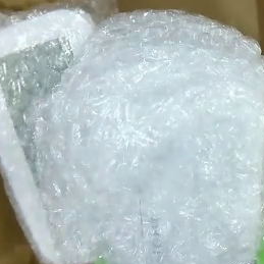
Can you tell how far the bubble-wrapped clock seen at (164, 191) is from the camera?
Looks like 0.113 metres.

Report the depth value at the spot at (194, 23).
Somewhere near 0.126 metres.

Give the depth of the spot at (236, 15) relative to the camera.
The depth is 0.220 metres.

